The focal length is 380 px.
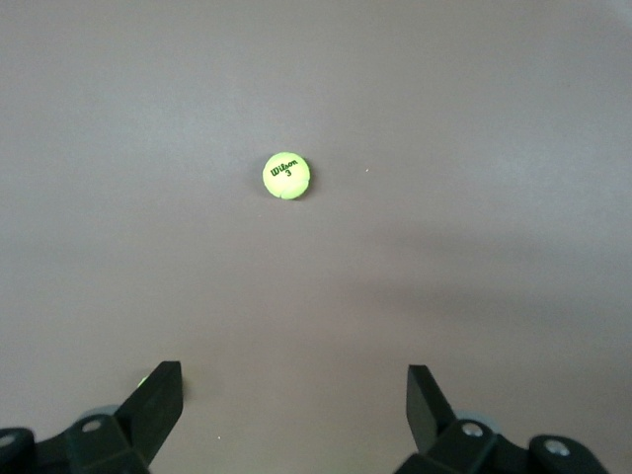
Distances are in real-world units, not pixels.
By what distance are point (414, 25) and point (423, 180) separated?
228 mm

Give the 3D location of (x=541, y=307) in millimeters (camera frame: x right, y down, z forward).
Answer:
(363, 108, 619)

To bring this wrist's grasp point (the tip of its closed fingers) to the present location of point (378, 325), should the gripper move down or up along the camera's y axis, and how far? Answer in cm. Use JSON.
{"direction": "down", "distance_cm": 7.7}

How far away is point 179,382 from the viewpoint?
16.0cm

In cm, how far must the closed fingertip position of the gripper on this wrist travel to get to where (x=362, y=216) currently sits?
46.2

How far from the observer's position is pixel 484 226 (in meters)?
0.603

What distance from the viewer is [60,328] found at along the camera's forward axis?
65.8 centimetres

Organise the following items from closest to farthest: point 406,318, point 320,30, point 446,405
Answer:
point 446,405, point 320,30, point 406,318

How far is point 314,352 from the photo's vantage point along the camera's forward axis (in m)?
0.646

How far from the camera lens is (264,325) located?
64.3 cm

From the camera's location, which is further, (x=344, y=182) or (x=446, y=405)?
(x=344, y=182)

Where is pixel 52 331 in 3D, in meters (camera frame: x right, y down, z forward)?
(-0.463, 0.157, 0.660)

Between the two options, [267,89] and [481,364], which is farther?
[481,364]

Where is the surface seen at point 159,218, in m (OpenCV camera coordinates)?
(-0.260, -0.037, 0.622)

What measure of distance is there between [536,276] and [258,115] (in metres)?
0.511

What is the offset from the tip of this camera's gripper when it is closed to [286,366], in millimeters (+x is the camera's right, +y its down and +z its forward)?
(-45, 152, 488)

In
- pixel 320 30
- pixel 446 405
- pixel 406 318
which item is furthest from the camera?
pixel 406 318

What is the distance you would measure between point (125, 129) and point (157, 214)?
0.464 ft

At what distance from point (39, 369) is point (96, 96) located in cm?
48.4

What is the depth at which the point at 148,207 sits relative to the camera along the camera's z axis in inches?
24.40

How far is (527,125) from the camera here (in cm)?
57.7

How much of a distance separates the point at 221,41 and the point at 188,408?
0.611 meters

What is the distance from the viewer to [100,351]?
26.06 inches

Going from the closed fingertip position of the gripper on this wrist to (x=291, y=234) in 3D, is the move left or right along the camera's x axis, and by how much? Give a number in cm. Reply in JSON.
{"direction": "left", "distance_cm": 3.4}

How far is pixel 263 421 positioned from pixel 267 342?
14.8 cm

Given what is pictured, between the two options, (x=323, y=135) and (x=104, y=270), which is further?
(x=104, y=270)

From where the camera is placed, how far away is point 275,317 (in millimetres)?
640
